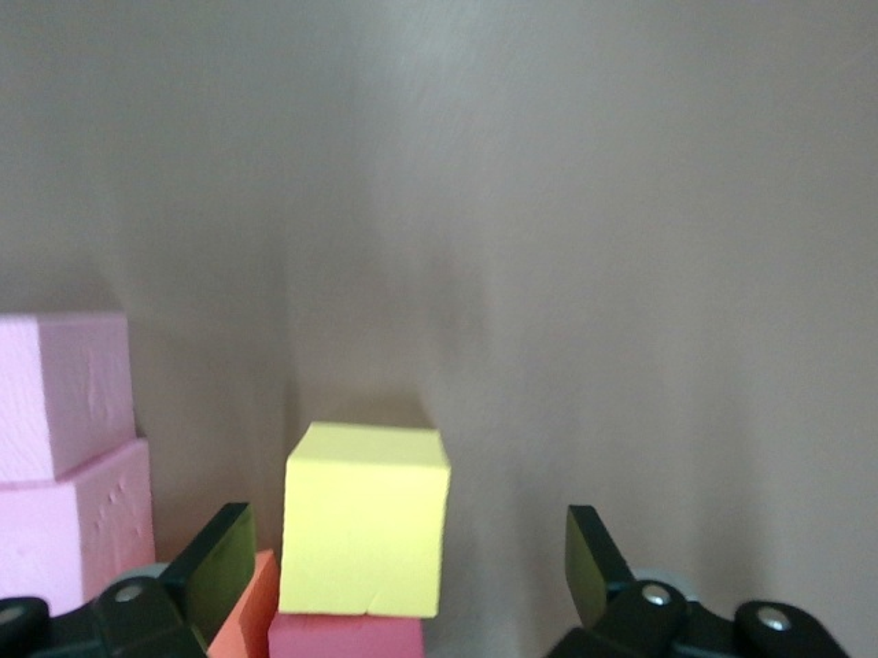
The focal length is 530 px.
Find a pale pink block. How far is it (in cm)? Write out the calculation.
Position in the image: (65, 369)
Opposite edges: (65, 316), (68, 471)
Size in the image = sqrt((68 - 65)^2 + (471 - 316)^2) = 155 px
Physical size: about 5.8 cm
Distance = focal length * physical size / size in the image = 530 * 5.8 / 155 = 19.8 cm
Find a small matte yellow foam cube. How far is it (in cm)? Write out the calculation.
Position in the image: (366, 487)
Opposite edges: (285, 516), (442, 525)
Size in the image = sqrt((442 - 285)^2 + (525 - 516)^2) = 157 px
Physical size: about 5.6 cm
Distance = focal length * physical size / size in the image = 530 * 5.6 / 157 = 18.9 cm
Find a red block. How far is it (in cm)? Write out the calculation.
Position in the image: (297, 636)
Opposite edges: (269, 635), (421, 635)
Size in the image = 421 - 269 = 152 px
Physical size: about 5.5 cm
Distance = focal length * physical size / size in the image = 530 * 5.5 / 152 = 19.2 cm
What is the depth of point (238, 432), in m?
0.25
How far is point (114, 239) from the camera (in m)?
0.24
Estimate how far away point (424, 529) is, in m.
0.19
